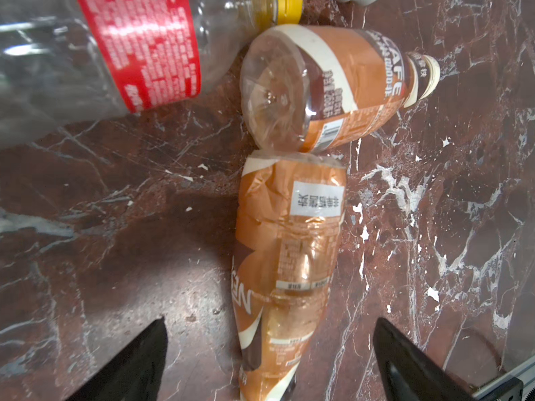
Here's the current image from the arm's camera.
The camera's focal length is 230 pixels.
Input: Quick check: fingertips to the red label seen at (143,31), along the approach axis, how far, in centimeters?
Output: 2.6 centimeters.
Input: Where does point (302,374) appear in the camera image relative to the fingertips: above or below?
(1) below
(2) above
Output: 1
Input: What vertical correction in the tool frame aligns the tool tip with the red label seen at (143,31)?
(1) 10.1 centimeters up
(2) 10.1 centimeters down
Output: 1
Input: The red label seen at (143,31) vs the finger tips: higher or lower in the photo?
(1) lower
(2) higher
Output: 2
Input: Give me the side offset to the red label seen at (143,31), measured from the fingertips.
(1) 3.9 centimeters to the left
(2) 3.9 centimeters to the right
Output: 1
